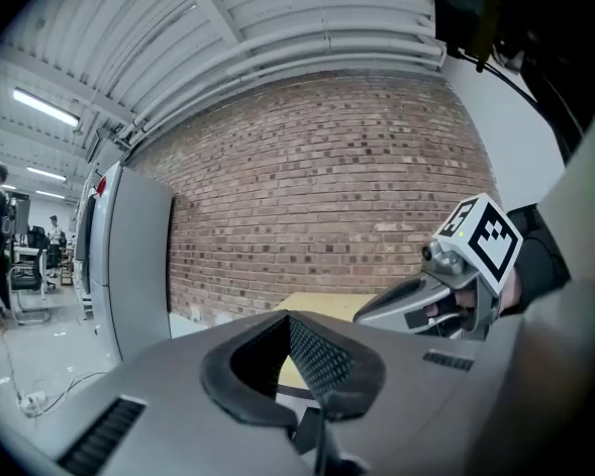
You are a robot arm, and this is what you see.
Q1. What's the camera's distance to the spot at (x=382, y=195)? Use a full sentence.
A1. Along the camera's viewing axis, the spot at (x=382, y=195) is 81.9 cm out.

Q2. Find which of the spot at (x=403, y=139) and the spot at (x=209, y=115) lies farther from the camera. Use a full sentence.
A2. Of the spot at (x=403, y=139) and the spot at (x=209, y=115), the more distant from the viewpoint is the spot at (x=209, y=115).

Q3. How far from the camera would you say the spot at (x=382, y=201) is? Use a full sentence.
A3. Along the camera's viewing axis, the spot at (x=382, y=201) is 81.6 cm out.

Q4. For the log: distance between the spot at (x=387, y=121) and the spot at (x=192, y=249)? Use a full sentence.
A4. The real-world distance between the spot at (x=387, y=121) and the spot at (x=192, y=249) is approximately 175.1 cm.

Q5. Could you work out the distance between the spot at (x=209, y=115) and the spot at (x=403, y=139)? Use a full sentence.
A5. In the real scene, the spot at (x=209, y=115) and the spot at (x=403, y=139) are separated by 181.9 cm, point to point.

